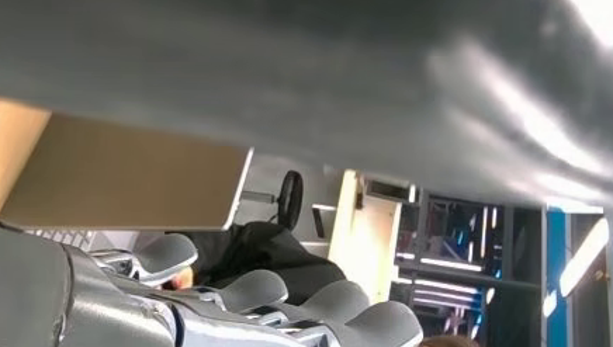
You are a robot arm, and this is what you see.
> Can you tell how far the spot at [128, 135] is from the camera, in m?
0.490
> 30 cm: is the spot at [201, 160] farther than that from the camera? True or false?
true
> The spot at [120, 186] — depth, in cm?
46.3
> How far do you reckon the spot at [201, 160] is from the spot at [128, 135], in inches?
3.6
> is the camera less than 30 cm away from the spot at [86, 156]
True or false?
false
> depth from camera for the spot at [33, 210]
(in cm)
48.6
